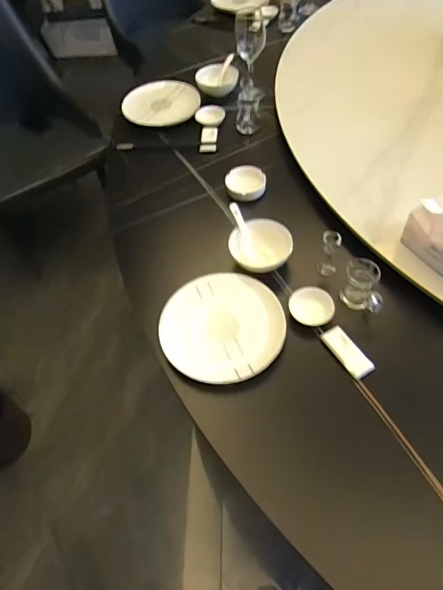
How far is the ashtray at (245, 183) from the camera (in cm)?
87.8
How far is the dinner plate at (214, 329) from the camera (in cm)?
66.3
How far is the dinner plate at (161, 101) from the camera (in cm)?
106.8
